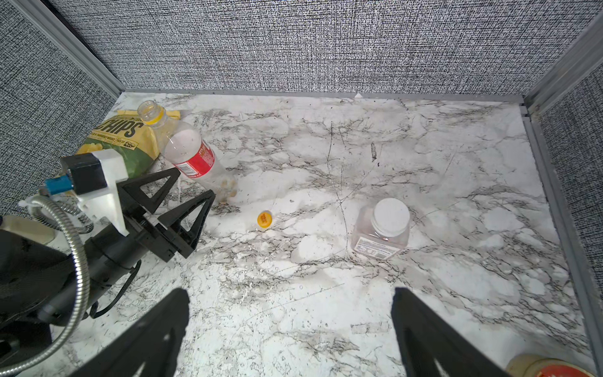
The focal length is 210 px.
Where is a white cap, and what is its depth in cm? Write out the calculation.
Location: (390, 219)
Edges: (384, 235), (397, 199)
Size in pixels = √((397 − 384)² + (235 − 199)²) = 38 px
Real size ≈ 4.3 cm
Distance = focal length × real size ÷ size in pixels = 210 × 4.3 ÷ 38 = 23.8 cm
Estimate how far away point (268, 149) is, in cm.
50.9
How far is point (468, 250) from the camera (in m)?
0.354
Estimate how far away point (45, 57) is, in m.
0.577
